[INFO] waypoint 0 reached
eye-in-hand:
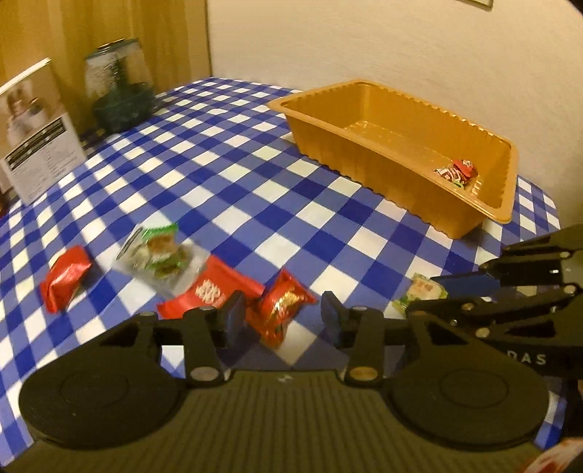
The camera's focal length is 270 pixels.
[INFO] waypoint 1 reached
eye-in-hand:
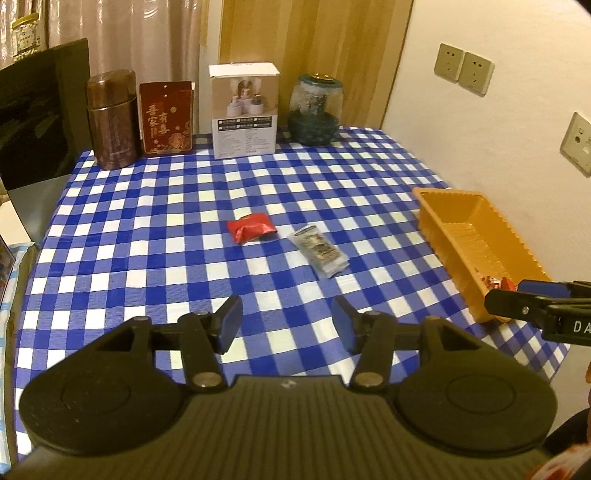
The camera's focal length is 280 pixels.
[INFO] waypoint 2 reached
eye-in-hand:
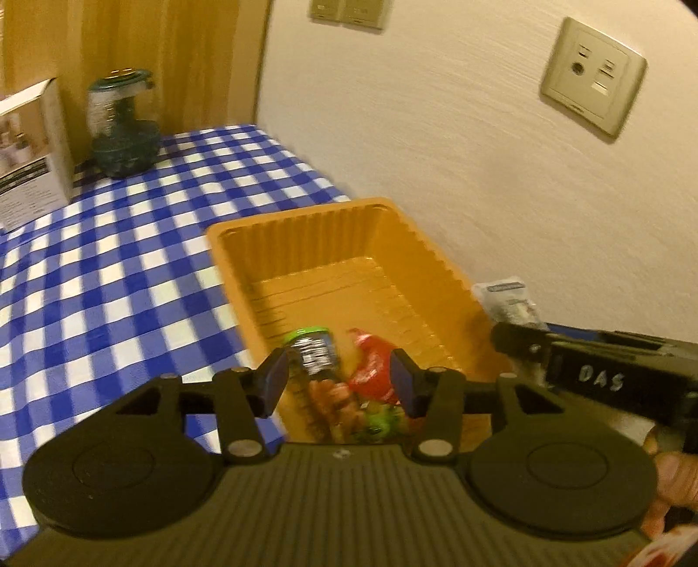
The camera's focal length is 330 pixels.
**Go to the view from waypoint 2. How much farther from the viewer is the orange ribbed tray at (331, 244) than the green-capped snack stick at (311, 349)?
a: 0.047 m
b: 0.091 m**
b

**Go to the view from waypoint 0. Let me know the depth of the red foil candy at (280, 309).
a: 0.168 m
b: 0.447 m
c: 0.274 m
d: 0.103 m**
a

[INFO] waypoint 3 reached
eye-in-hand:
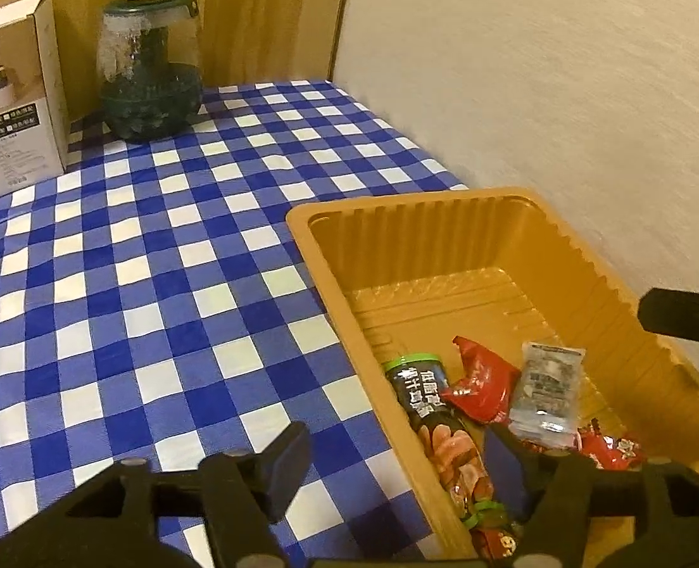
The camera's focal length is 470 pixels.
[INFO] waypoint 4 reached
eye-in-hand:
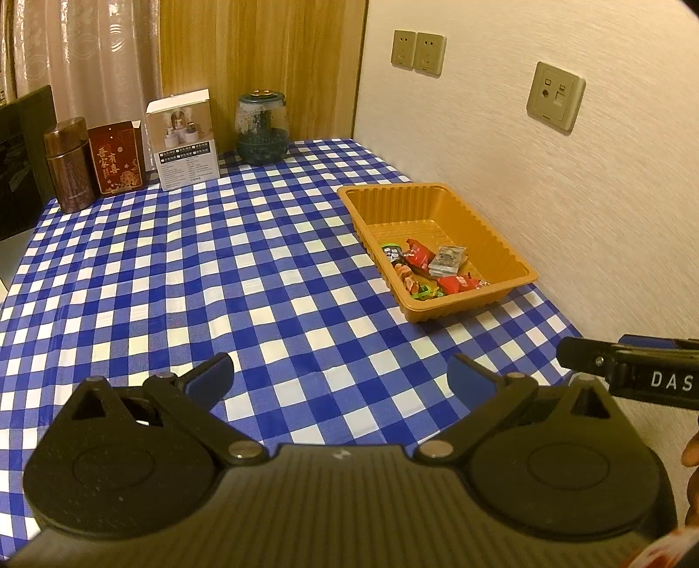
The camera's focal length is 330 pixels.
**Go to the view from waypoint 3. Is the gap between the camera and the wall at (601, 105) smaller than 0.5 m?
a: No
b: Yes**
b

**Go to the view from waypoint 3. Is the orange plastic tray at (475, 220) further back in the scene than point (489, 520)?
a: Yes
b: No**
a

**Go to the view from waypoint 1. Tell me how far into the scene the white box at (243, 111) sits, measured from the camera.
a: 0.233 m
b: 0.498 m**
b

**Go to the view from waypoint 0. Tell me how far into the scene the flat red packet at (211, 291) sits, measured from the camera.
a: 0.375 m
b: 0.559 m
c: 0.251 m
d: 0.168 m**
d

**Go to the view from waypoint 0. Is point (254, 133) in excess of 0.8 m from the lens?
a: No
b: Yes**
a

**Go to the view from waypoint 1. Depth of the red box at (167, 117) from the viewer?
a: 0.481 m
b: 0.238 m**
a

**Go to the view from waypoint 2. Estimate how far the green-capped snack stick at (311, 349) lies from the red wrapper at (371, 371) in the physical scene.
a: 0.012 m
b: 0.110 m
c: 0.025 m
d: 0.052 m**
d

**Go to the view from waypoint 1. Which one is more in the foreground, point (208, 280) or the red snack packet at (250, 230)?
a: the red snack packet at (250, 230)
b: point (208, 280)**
b

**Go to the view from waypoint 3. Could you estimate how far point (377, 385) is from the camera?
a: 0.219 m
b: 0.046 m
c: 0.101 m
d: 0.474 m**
a

